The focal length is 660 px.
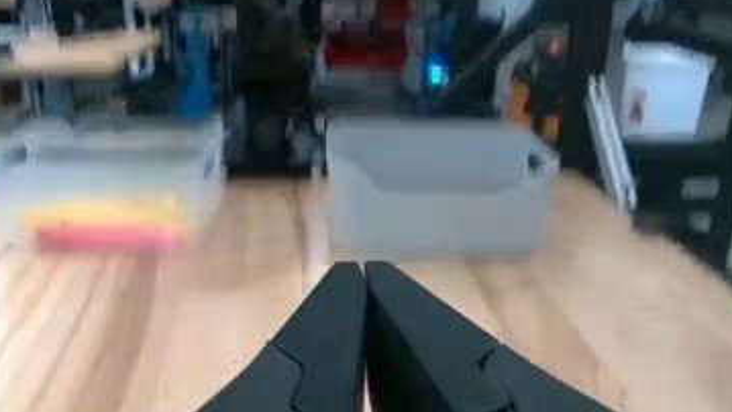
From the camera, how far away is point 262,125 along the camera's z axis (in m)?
0.744

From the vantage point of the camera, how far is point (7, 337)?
42.6 centimetres

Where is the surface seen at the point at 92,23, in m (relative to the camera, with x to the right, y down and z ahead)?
(-1.129, -0.753, 2.602)

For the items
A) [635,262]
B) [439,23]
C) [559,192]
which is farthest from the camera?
[439,23]

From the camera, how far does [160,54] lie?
7.677ft

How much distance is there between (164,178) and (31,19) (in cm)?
278.2

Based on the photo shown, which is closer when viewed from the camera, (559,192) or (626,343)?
(626,343)

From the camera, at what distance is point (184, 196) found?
54.9 cm

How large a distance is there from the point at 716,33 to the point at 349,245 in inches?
22.41

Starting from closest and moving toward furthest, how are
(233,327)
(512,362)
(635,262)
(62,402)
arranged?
(512,362) → (62,402) → (233,327) → (635,262)

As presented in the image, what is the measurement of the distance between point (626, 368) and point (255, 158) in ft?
1.483

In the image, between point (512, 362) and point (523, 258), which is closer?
point (512, 362)

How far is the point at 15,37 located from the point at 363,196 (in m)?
2.100

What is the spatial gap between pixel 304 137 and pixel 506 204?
0.299 meters

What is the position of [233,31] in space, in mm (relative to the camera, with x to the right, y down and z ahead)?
(-112, -146, 541)

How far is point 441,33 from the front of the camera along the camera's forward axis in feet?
13.998

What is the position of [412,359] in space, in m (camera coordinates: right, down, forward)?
(0.005, 0.017, 0.076)

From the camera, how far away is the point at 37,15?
2.809 metres

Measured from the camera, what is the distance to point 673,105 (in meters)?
3.487

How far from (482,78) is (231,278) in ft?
1.285

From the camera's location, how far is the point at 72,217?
545mm

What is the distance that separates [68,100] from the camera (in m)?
2.229

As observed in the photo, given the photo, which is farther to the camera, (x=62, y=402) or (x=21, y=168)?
(x=21, y=168)
